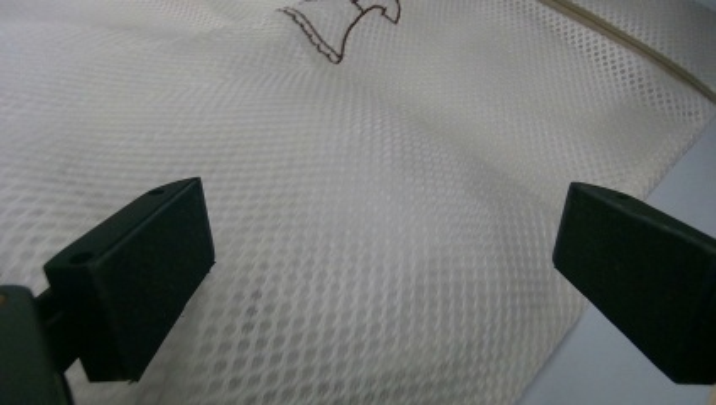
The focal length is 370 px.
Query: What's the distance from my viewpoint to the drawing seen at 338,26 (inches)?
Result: 8.2
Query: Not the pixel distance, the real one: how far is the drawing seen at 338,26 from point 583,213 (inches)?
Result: 6.8
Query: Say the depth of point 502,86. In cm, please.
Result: 20.4
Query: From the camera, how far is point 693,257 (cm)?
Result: 6.1
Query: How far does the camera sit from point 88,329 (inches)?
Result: 2.3
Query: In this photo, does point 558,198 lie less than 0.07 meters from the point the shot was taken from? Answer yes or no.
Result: No.
